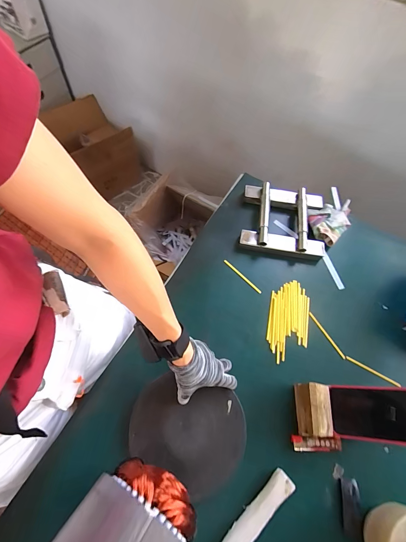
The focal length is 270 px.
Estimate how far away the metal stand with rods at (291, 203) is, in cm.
65.6
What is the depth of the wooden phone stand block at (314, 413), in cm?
47.1
